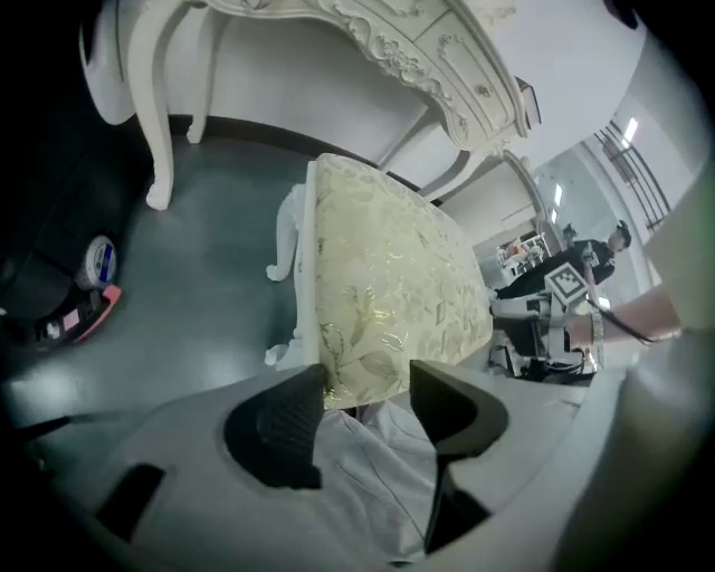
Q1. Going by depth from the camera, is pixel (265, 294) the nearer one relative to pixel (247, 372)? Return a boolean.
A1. false

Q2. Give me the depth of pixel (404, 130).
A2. roughly 685 millimeters

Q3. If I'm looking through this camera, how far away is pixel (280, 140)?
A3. roughly 601 millimeters

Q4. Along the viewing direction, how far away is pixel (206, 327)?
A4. roughly 324 millimeters

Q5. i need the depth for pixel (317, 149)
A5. roughly 706 millimeters

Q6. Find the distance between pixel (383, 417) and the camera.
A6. roughly 440 millimeters

